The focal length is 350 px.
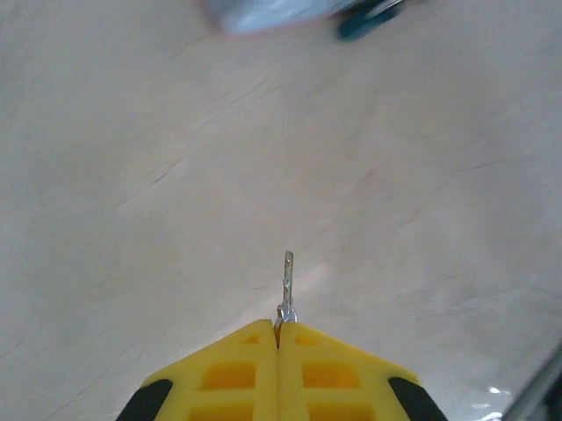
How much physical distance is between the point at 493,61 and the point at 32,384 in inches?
13.73

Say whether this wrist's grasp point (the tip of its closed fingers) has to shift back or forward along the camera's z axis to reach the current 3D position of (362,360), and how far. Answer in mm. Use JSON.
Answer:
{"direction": "back", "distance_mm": 23}

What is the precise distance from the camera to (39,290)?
5.50 inches

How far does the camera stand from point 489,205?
0.916 ft

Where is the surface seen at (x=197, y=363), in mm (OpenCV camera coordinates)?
(-16, 31, 69)

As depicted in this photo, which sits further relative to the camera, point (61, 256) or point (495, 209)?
point (495, 209)

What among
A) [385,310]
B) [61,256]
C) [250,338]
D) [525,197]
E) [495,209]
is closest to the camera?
[250,338]

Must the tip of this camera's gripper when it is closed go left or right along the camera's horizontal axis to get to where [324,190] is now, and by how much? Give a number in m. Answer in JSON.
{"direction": "right", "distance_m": 0.027}

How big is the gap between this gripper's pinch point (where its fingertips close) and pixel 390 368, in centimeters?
3.4

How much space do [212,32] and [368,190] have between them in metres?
0.126

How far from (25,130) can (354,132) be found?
0.536ft

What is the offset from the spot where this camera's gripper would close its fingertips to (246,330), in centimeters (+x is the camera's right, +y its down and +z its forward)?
(-0.8, -0.6, -0.9)

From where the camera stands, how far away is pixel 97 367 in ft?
0.502

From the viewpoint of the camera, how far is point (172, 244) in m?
0.163

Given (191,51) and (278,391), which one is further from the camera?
(191,51)

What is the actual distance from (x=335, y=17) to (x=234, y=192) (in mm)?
114

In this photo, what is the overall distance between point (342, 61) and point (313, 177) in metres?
0.069

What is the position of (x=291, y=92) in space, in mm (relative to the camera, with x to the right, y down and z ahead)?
(9, -64, 185)

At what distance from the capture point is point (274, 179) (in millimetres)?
185

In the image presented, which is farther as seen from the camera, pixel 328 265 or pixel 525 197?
pixel 525 197

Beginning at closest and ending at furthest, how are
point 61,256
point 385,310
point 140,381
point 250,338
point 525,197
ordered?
point 250,338, point 61,256, point 140,381, point 385,310, point 525,197

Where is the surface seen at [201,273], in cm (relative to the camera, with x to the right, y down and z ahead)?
(-3.7, 3.1, 17.1)

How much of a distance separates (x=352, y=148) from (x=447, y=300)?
0.492 ft

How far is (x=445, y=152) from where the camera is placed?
0.247m

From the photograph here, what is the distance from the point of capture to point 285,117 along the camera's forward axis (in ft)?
0.605

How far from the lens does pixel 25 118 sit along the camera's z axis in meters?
0.132

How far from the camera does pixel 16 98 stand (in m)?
0.130
